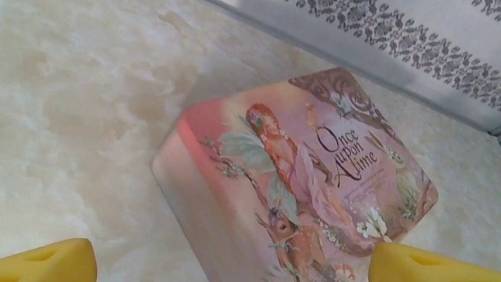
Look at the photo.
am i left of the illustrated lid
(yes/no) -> Yes.
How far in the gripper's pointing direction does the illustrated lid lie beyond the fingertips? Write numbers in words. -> Seventeen centimetres.
